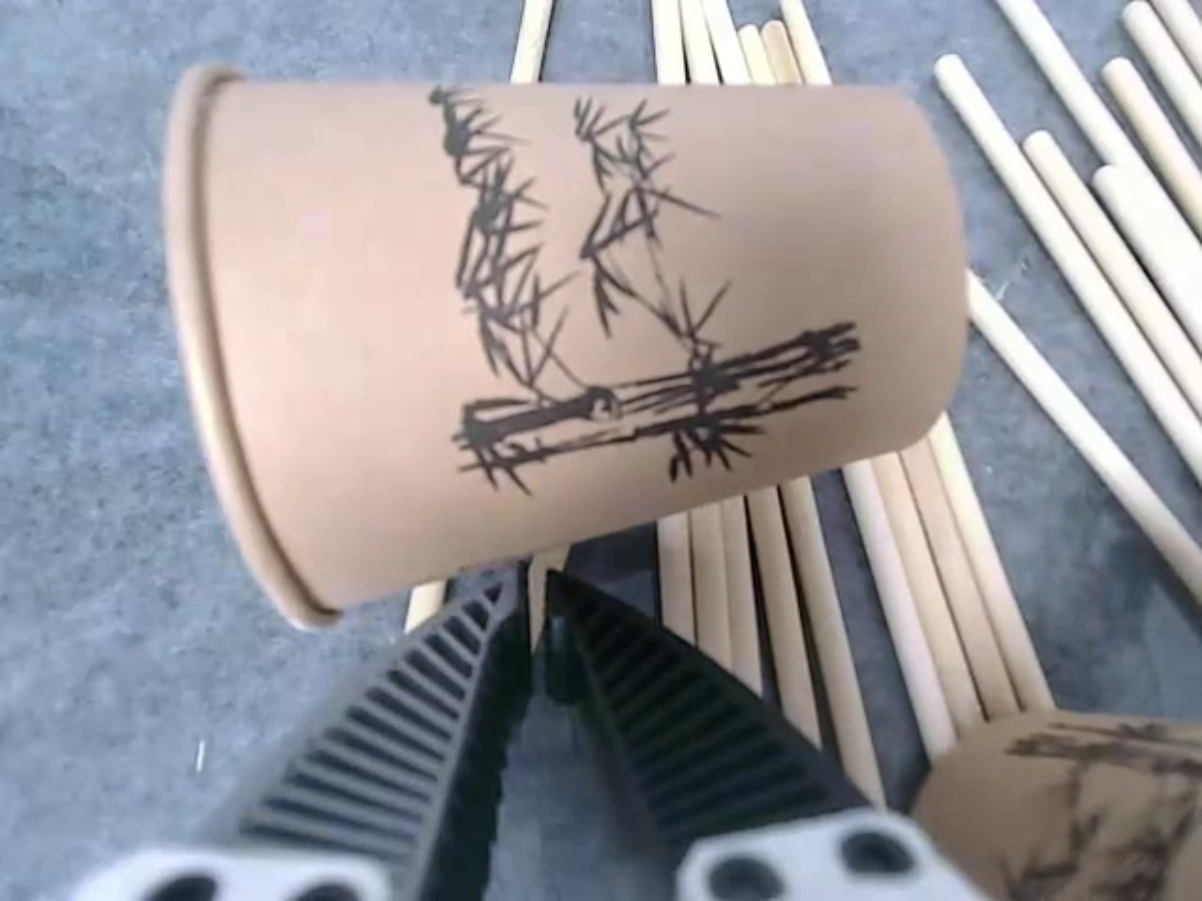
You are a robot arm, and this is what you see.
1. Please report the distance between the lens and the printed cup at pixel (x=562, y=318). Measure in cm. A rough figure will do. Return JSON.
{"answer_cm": 8}
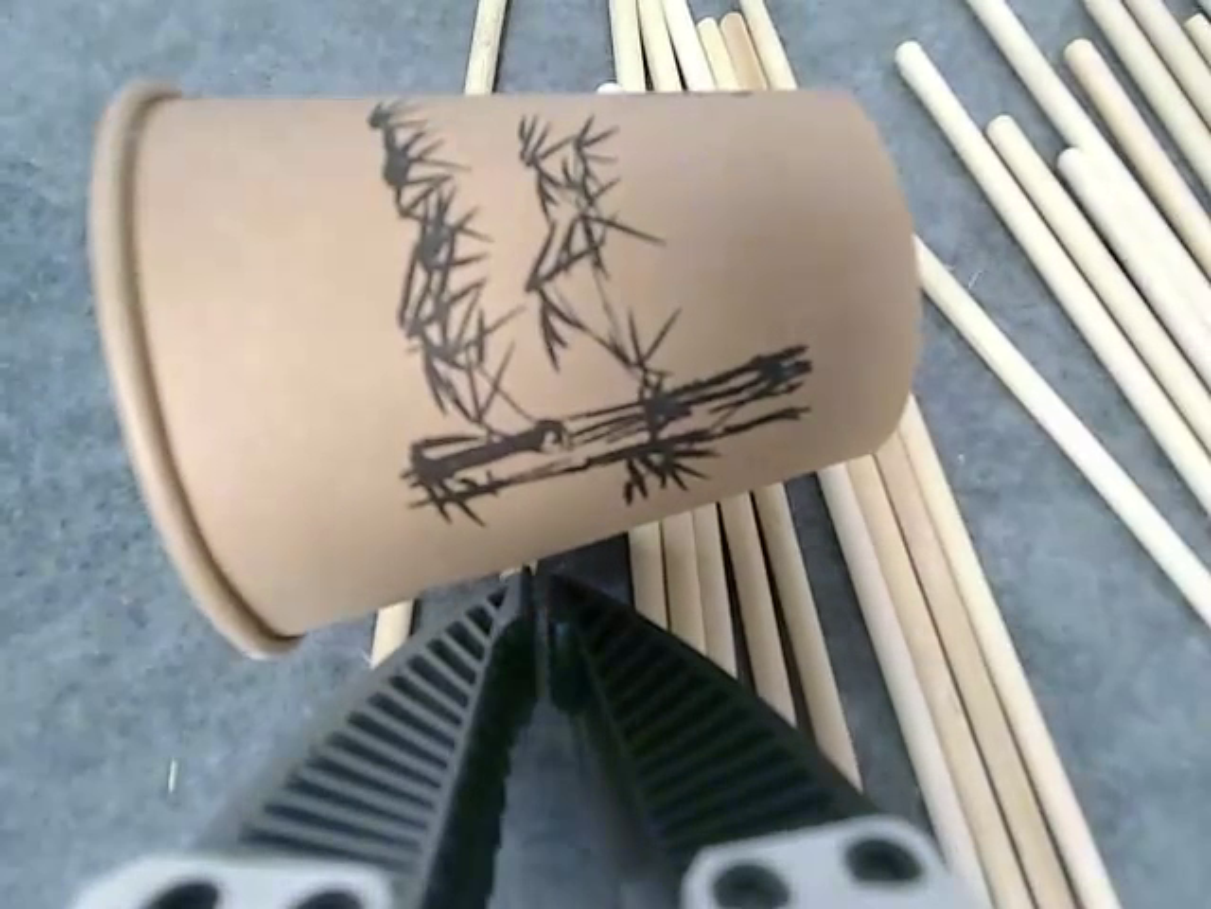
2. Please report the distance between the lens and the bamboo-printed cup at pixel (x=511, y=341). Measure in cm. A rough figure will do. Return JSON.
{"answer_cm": 8}
